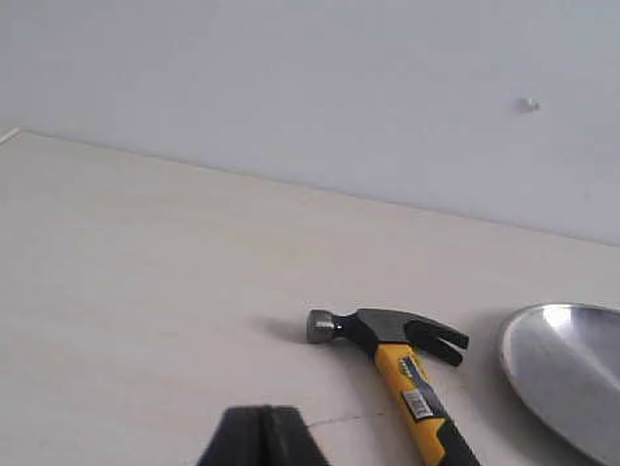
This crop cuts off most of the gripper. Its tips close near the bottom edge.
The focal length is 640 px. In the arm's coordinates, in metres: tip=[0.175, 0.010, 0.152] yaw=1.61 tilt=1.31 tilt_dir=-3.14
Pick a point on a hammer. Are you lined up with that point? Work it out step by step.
Hammer: at (424, 417)
Going straight down, the gripper lands: below the picture
Error right in the picture: about 0.122 m
Error up in the picture: about 0.185 m
Picture right, in the arm's axes = (cos(yaw), sin(yaw)) = (cos(1.61), sin(1.61)) = (-0.039, 0.999)
Picture up, in the arm's axes = (-sin(yaw), cos(yaw)) = (-0.999, -0.039)
Move = error right * picture right + error up * picture up = 0.122 * (-0.039, 0.999) + 0.185 * (-0.999, -0.039) = (-0.190, 0.115) m
Target = tip + move = (0.175, 0.010) + (-0.190, 0.115) = (-0.015, 0.125) m
Distance to move = sqrt((-0.190)^2 + 0.115^2) = 0.222 m
Lined up (within 0.02 m)? 0.222 >= 0.02, so no
